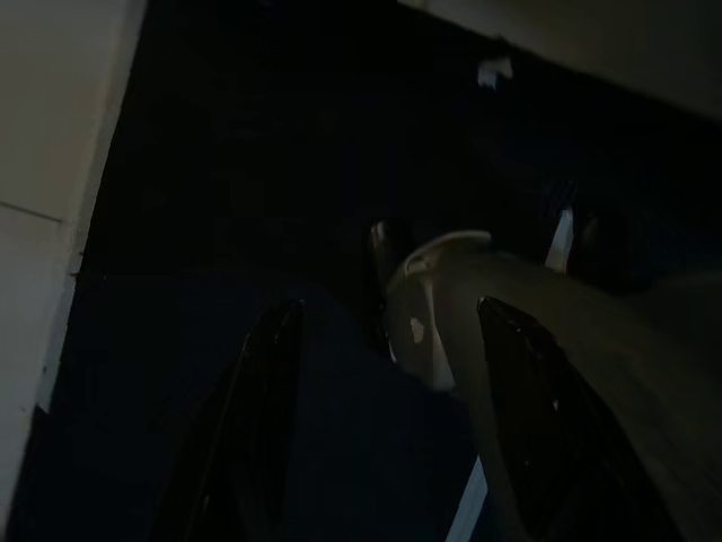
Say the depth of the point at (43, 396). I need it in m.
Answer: 0.601
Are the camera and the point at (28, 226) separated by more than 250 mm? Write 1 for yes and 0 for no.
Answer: 1
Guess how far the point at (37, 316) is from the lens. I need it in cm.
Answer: 58.9
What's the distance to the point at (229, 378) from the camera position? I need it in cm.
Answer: 7.9
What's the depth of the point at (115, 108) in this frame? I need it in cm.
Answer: 58.8
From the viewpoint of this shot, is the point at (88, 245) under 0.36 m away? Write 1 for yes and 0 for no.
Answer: 0
